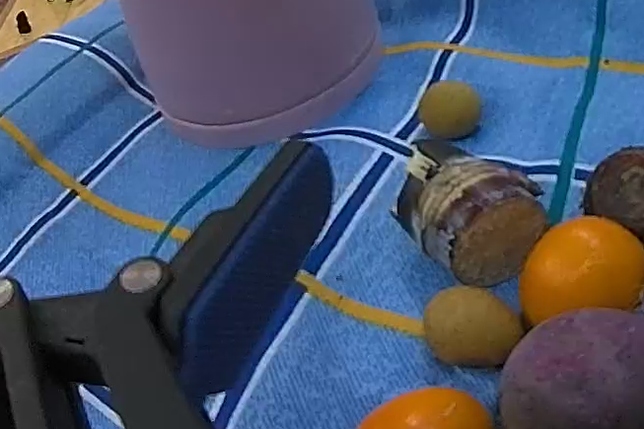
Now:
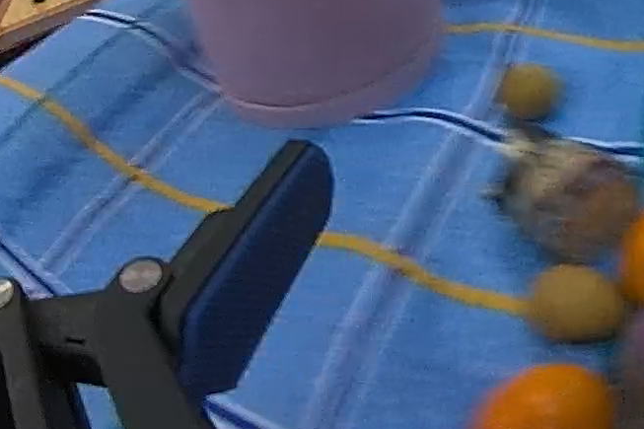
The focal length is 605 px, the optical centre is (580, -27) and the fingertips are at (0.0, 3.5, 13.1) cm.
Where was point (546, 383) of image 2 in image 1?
[423, 406]
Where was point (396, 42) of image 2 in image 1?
[330, 63]
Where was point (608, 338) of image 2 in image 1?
[499, 364]
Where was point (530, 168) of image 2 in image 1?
[427, 185]
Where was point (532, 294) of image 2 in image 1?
[426, 315]
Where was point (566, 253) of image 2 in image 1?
[462, 274]
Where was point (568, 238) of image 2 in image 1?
[462, 258]
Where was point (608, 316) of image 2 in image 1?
[499, 340]
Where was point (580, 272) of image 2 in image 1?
[472, 294]
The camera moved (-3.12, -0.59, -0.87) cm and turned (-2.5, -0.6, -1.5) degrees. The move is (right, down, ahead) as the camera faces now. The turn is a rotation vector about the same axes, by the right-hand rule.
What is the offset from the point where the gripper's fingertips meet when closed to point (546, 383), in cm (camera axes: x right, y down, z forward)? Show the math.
In image 1: (423, 406)
Lens distortion: too large to triangulate
Depth ≈ 13.0 cm
Right of the camera ≈ -0.9 cm
Down from the camera ≈ 10.6 cm
Offset = (right, down, depth) - fingertips = (-0.9, 10.6, 13.0) - (0.0, 3.5, 13.1) = (-0.9, 7.1, -0.1) cm
Between the fingers? no
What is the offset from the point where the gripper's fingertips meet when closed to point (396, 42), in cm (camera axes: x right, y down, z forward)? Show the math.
In image 1: (330, 63)
Lens distortion: too large to triangulate
Depth ≈ 27.6 cm
Right of the camera ≈ -8.7 cm
Down from the camera ≈ 3.3 cm
Offset = (right, down, depth) - fingertips = (-8.7, 3.3, 27.6) - (0.0, 3.5, 13.1) = (-8.7, -0.2, 14.5) cm
Between the fingers? no
